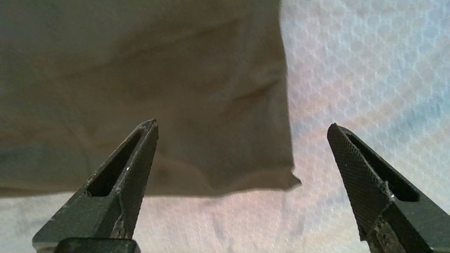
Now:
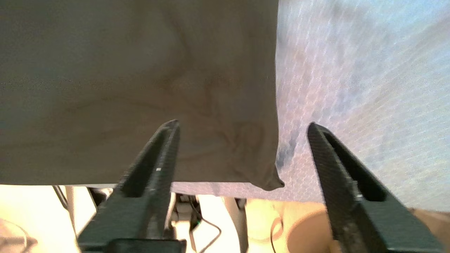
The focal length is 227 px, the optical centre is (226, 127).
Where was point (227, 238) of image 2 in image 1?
out of view
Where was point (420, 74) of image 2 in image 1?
[418, 172]
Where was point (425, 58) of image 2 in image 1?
[421, 160]
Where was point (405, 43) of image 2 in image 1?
[401, 150]
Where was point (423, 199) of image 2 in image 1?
out of view
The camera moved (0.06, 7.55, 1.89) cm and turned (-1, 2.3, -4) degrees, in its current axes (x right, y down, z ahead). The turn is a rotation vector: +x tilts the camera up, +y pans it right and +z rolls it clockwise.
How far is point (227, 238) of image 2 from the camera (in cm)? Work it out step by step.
Match in image 1: out of view, so can't triangulate
Depth ≈ 70.9 cm
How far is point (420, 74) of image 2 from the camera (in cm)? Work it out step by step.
Match in image 1: (418, 172)
Lens distortion: small
Corrected for the turn = (418, 172) rotated by (1, -2.3, 4) degrees = (399, 179)
Disparity in y = 179 - 74 = 105 px
Pixels from centre = 179 - 127 = 52 px
Depth = (focal length * move down - pixels from centre * move ahead) / disparity = (227 * 7.55 - 52 * 1.89) / 105 = (1713.85 - 98.28) / 105 = 1615.57 / 105 = 15.4 cm
